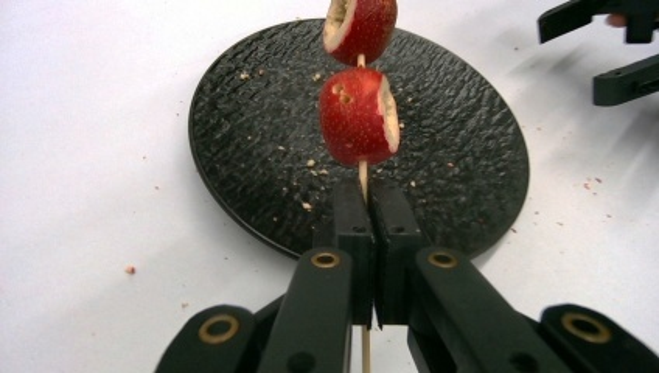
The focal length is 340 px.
<question>How broad is the red fruit located at x=359, y=128? I need it in millimetres. No need to be exact.</question>
<answer>22 mm</answer>
